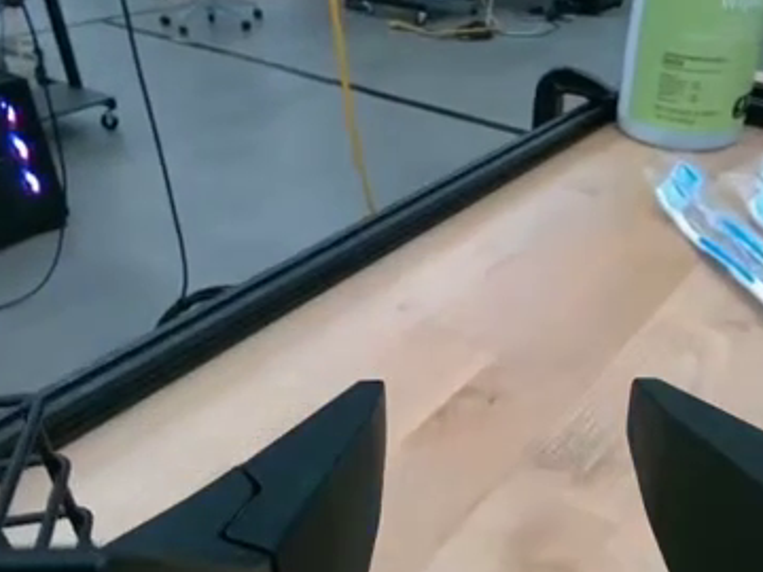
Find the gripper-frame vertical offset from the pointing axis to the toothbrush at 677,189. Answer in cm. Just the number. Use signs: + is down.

4.7

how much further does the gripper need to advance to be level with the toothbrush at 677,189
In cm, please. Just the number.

37.4

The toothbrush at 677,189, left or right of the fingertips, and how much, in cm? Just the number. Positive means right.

15.3

